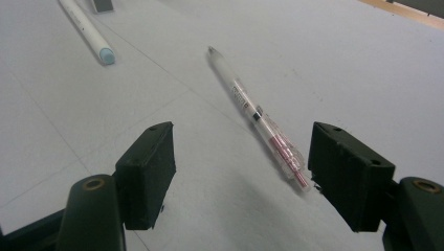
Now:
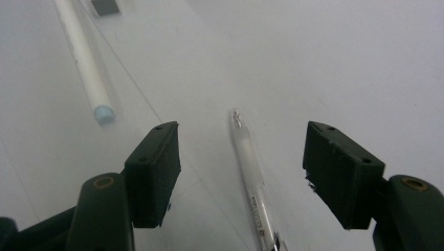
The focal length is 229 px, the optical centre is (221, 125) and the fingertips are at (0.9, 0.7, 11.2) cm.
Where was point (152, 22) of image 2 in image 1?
[139, 14]
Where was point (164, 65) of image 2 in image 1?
[151, 33]
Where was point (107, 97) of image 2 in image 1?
[108, 45]
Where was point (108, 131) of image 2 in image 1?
[110, 69]
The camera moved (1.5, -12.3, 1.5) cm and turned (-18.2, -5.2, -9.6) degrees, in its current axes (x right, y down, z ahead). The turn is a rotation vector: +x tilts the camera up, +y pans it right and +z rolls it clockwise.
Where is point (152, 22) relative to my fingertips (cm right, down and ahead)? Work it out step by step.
Match in image 1: (139, 14)
Lens distortion: small
With the camera's turn undone = (139, 14) rotated by (18.2, 5.2, 9.6) degrees = (175, -106)
Parallax in y = -106 - 22 = -128 px
Pixels from centre = -106 - 125 = -231 px
Depth = (focal length × move down - pixels from centre × move ahead) / parallax = (229 × (-12.3) - (-231) × 1.5) / (-128) = (-2816.7 - (-346.5)) / (-128) = -2470.2 / (-128) = 19.3 cm
Right of the camera = (x - centre x) × depth / focal length = (152 - 221) × 19.3 / 229 = -5.8 cm
Down from the camera = (y - centre y) × depth / focal length = (22 - 125) × 19.3 / 229 = -8.7 cm
From the fingertips = (right, down, depth) - fingertips = (-5.8, -8.7, 19.3) - (0.9, 0.7, 11.2) = (-6.7, -9.4, 8.1) cm
If I closed now, would that point be between the fingertips? no
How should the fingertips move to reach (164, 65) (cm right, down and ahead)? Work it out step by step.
Match in image 1: (151, 33)
Lens distortion: small
With the camera's turn undone = (151, 33) rotated by (18.2, 5.2, 9.6) degrees = (187, -76)
Parallax in y = -76 - 65 = -141 px
Pixels from centre = -76 - 125 = -201 px
Depth = (focal length × move down - pixels from centre × move ahead) / parallax = (229 × (-12.3) - (-201) × 1.5) / (-141) = (-2816.7 - (-301.5)) / (-141) = -2515.2 / (-141) = 17.8 cm
Right of the camera = (x - centre x) × depth / focal length = (164 - 221) × 17.8 / 229 = -4.4 cm
Down from the camera = (y - centre y) × depth / focal length = (65 - 125) × 17.8 / 229 = -4.7 cm
From the fingertips = (right, down, depth) - fingertips = (-4.4, -4.7, 17.8) - (0.9, 0.7, 11.2) = (-5.3, -5.4, 6.6) cm
If I closed now, would that point be between the fingertips? no
